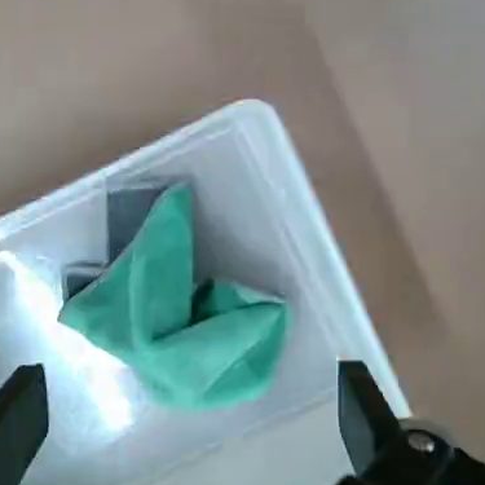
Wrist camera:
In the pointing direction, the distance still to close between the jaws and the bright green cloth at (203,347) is 5.5 inches.
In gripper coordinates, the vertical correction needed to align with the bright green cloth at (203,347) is 2.2 inches down.
